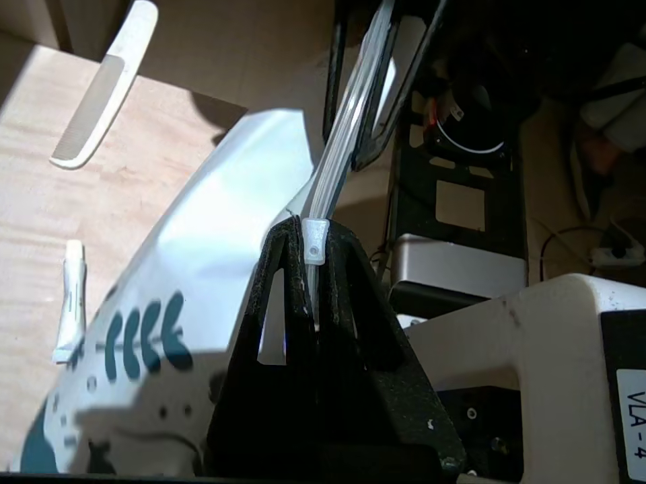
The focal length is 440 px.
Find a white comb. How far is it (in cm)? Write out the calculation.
Pixel: (108, 89)
Endpoints: (93, 78), (126, 95)
Size in the image = √((126 - 93)² + (95 - 78)²) = 37 px
Actual size ≈ 2.7 cm
Distance from the camera = focal length × actual size / size in the image = 440 × 2.7 / 37 = 32.1 cm
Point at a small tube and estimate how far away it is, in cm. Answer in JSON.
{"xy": [72, 323], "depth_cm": 25.4}
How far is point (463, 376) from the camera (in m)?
0.289
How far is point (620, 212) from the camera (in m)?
1.482
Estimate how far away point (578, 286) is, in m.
0.202
